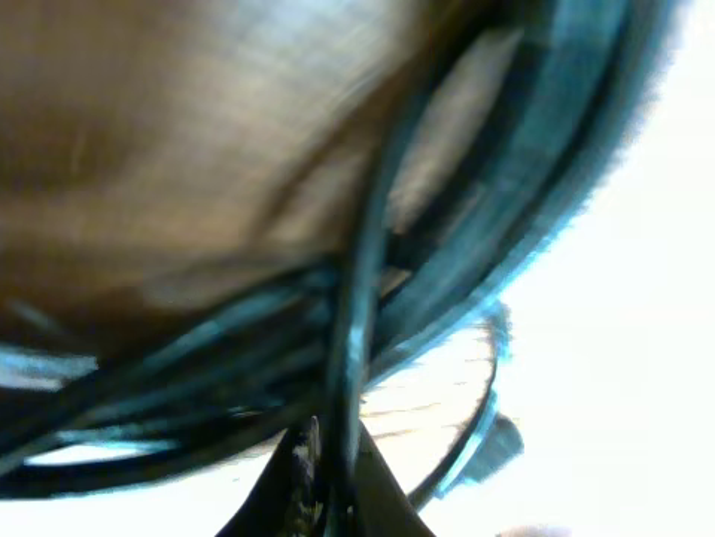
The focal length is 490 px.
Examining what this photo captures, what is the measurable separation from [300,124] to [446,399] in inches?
3.25

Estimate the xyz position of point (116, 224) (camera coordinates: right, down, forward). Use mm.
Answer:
(-32, -6, 62)

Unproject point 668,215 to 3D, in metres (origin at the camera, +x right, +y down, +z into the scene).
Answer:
(0.070, -0.012, 0.113)

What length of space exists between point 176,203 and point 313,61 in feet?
0.084

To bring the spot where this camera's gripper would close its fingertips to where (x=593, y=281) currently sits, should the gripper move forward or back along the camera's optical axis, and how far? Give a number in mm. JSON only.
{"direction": "forward", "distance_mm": 23}

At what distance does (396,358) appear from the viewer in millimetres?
100

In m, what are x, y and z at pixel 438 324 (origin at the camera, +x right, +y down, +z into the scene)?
(0.016, 0.011, 0.098)

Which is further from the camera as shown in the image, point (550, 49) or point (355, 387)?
point (355, 387)

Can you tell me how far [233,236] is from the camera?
70 millimetres

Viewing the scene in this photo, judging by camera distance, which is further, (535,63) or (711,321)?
(711,321)

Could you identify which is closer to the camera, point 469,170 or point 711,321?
point 469,170

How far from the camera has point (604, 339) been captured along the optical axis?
0.137 meters

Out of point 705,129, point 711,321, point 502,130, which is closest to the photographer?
point 502,130

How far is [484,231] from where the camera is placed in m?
0.088

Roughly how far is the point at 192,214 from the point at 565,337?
0.103 m

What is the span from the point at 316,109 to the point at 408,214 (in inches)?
1.00

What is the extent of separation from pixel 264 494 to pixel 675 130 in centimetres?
9.8

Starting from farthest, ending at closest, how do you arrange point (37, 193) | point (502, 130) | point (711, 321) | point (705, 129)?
1. point (711, 321)
2. point (705, 129)
3. point (502, 130)
4. point (37, 193)

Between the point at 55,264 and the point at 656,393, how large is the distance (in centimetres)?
18.8

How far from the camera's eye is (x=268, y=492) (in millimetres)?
63

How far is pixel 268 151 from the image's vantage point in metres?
0.064

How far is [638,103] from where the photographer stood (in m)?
0.086

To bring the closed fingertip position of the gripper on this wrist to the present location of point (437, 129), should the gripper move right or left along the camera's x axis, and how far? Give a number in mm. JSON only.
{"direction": "right", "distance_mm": 17}

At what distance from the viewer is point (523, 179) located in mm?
84

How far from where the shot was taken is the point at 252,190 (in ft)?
0.219

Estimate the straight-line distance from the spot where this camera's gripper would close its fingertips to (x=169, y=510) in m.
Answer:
0.041

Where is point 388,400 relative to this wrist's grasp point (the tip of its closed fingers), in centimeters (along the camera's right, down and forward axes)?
(1.2, -0.4, 1.4)
